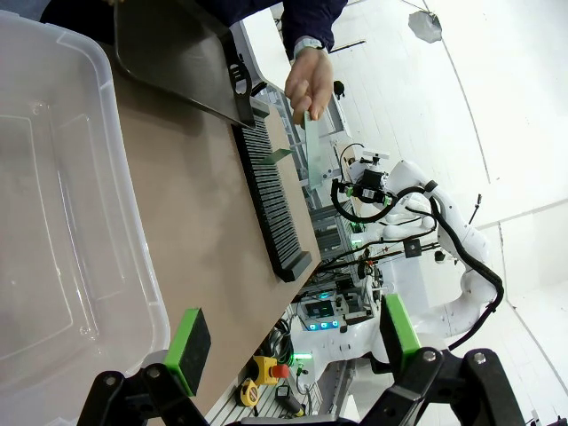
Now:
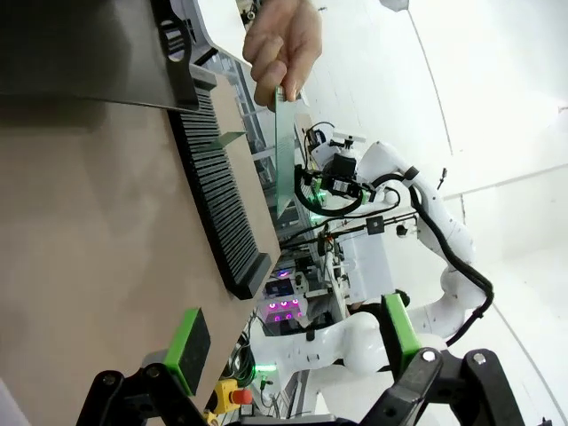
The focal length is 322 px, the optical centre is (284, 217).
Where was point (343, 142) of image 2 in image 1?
[371, 159]
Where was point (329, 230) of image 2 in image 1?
[370, 255]
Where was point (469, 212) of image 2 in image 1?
[507, 240]
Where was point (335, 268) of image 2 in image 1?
[374, 290]
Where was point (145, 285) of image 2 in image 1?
[217, 251]
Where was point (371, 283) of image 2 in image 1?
[409, 306]
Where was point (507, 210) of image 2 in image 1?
[543, 237]
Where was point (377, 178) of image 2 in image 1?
[401, 191]
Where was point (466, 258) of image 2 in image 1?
[479, 258]
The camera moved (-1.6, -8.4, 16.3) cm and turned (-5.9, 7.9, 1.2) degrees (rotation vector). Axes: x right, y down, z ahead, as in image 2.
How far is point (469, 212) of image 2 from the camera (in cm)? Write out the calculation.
Match in image 1: (507, 240)
Lens distortion: too large to triangulate
Depth by eye ≈ 408.8 cm
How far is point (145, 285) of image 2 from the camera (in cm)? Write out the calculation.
Match in image 1: (217, 251)
Lens distortion: too large to triangulate
Depth by eye ≈ 39.9 cm
